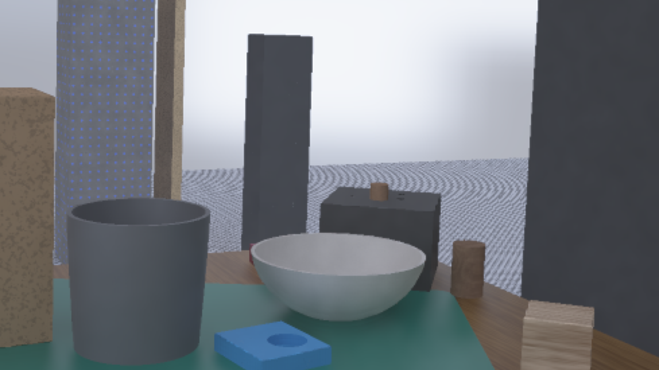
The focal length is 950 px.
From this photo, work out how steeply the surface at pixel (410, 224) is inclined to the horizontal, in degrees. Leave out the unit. 90
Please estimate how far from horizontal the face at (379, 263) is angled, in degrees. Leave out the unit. 59
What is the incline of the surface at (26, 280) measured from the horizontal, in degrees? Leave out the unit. 90
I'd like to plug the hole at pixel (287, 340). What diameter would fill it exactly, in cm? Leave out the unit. 3
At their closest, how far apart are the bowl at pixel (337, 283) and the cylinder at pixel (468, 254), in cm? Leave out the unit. 4
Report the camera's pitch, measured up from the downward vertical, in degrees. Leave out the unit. 80
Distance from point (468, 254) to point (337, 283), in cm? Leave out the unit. 15
